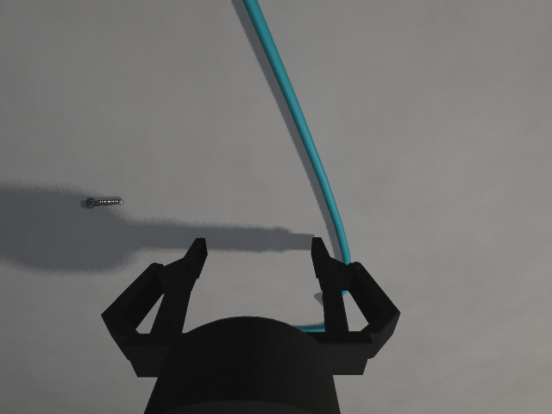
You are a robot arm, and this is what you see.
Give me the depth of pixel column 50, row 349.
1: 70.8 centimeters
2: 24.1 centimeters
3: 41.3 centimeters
2: 24.1 centimeters
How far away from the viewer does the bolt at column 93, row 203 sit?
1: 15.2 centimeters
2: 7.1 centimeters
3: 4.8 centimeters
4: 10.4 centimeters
1: 15.2 centimeters
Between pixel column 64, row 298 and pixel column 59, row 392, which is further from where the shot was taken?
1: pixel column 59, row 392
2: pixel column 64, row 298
1: pixel column 59, row 392
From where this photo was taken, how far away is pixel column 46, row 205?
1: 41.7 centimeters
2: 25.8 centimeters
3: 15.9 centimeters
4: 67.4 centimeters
3: 15.9 centimeters
